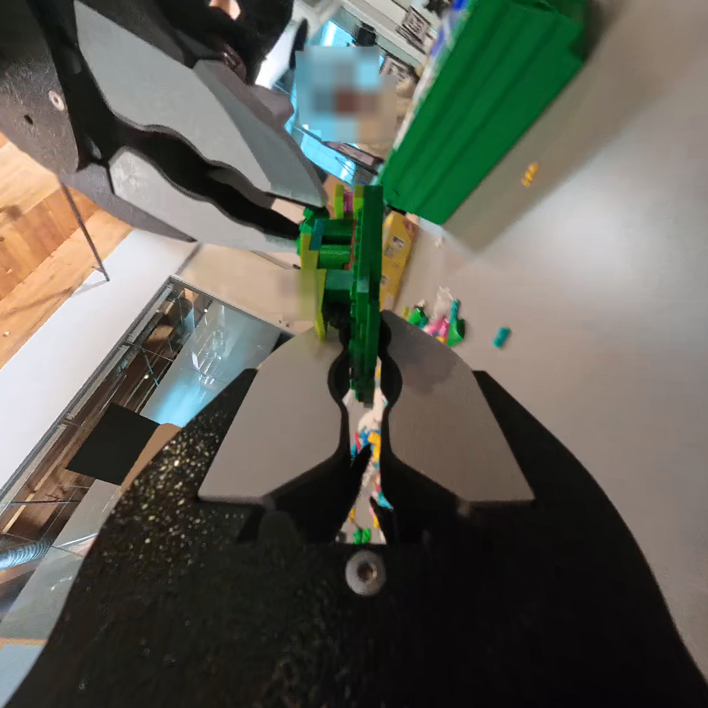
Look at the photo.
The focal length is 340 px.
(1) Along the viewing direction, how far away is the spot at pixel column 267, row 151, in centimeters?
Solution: 11.4 centimeters.
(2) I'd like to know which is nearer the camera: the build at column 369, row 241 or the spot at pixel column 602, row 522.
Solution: The spot at pixel column 602, row 522.
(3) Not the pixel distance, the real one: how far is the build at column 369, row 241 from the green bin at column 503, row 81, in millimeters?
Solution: 404 millimeters.
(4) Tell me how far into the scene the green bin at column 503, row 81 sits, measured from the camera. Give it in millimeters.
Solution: 353 millimeters.
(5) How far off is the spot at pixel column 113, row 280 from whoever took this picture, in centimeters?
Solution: 387.5 centimeters.
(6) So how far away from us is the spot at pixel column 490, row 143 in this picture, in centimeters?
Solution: 41.6 centimeters.
